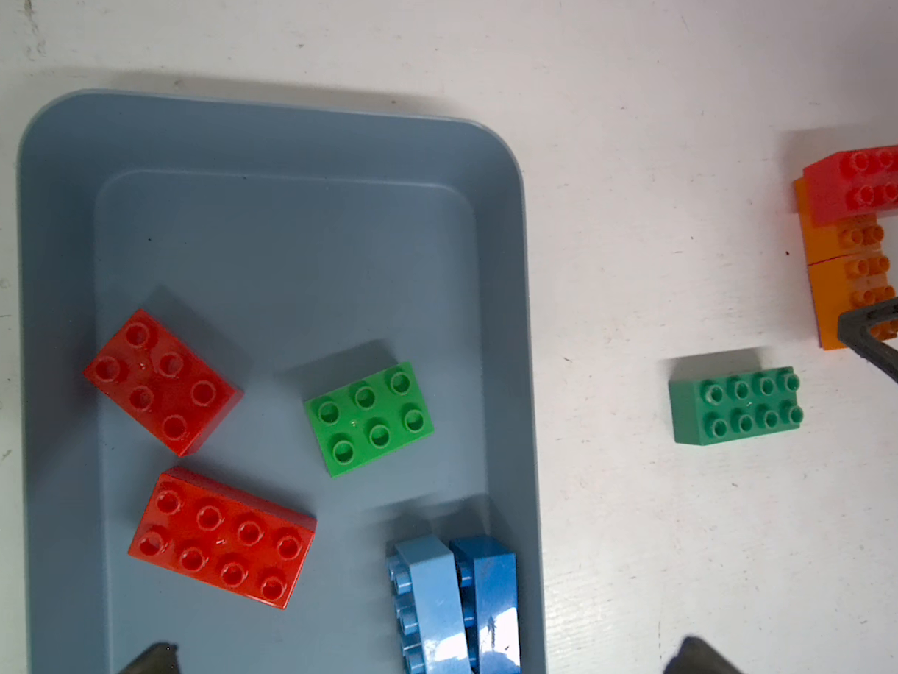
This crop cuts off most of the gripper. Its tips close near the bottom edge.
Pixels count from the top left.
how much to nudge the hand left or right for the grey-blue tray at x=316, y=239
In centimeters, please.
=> 5.2 cm left
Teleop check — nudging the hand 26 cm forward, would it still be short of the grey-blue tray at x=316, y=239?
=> no
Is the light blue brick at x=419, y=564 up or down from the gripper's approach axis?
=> down
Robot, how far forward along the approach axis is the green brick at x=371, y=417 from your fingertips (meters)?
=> 0.118 m
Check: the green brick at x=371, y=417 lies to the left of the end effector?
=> yes
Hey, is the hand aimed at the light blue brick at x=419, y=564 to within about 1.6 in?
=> no
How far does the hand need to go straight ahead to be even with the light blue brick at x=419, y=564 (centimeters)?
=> 8.6 cm
